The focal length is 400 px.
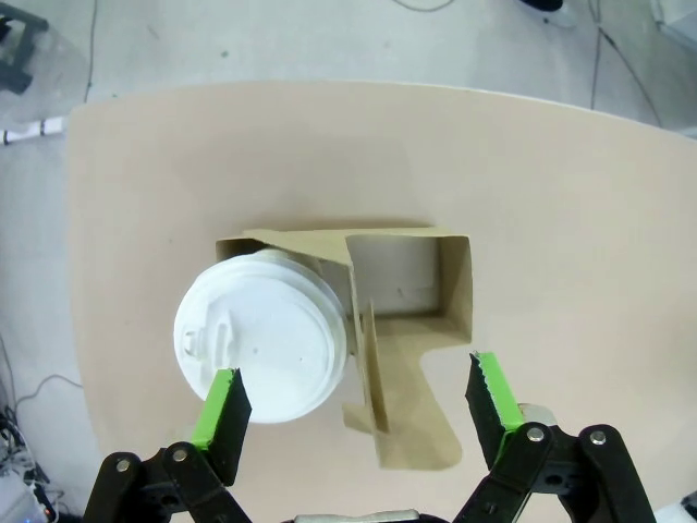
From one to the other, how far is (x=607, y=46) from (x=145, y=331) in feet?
5.85

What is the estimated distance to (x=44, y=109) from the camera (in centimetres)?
111.0

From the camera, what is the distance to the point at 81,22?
1.07m

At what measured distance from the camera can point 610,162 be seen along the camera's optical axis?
1.211 feet

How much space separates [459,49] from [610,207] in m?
1.04

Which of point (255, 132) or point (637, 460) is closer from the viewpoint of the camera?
point (255, 132)

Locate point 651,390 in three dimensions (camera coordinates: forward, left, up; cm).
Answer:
(41.0, -41.8, -17.0)

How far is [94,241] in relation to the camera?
0.35 metres

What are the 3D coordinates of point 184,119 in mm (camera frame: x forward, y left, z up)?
(342, 158, 143)

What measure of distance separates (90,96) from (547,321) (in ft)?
4.99

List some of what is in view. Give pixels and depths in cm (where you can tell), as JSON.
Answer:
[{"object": "carrier", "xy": [403, 272], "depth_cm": 37.1}, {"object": "short cup", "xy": [260, 333]}]

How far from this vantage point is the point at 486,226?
1.214 feet

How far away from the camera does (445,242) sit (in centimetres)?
35.8

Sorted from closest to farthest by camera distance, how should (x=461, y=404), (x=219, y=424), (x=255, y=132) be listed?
1. (x=219, y=424)
2. (x=255, y=132)
3. (x=461, y=404)

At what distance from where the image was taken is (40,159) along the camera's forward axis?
1.13 meters

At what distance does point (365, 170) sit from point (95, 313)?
1.038 ft

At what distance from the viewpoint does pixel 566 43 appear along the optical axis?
1.17 metres
